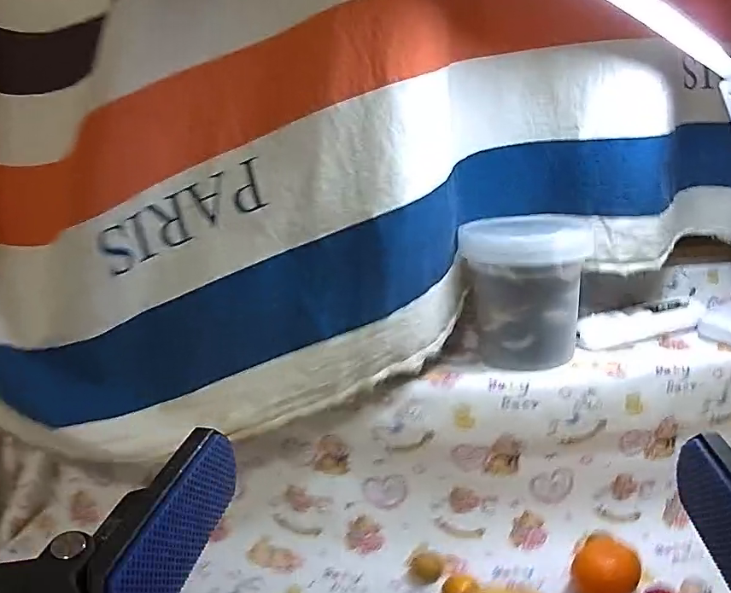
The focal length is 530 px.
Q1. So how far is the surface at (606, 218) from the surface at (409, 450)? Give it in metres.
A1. 0.237 m.

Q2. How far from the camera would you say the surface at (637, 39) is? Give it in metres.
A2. 0.321 m.

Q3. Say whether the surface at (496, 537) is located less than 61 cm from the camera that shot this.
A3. Yes.

